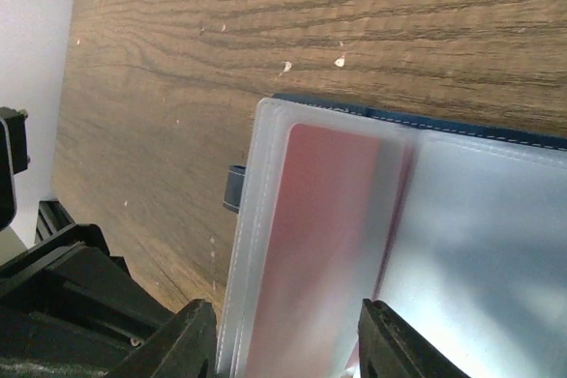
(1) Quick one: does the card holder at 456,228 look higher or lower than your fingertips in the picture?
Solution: higher
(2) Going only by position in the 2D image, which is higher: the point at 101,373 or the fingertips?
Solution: the fingertips
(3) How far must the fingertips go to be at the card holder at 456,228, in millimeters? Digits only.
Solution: 59
